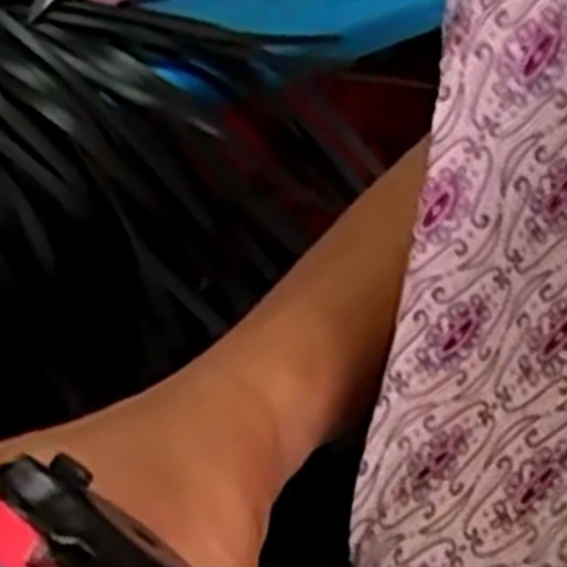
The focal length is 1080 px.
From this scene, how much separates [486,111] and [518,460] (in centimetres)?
8.4

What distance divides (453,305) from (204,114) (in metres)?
0.32

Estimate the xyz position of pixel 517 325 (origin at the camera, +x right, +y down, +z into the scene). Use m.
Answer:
(0.055, 0.010, 0.259)

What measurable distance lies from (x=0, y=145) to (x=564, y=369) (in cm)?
34.7

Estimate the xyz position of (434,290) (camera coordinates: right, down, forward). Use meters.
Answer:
(0.038, 0.002, 0.282)

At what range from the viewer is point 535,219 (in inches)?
10.36

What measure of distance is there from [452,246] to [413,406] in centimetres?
4.2

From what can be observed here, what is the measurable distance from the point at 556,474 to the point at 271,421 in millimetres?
88

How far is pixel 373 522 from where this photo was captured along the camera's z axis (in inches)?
10.80

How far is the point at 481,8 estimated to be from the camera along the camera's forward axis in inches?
10.31

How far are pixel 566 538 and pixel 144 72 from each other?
0.42 metres

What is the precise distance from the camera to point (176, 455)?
0.878ft

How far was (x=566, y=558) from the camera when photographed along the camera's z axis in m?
0.21

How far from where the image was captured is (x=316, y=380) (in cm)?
31.7

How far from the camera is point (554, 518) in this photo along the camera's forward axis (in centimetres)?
22.3

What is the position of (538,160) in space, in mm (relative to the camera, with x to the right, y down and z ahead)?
(60, -29, 263)

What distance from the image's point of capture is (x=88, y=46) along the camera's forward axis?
0.58 m

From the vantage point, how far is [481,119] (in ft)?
0.88
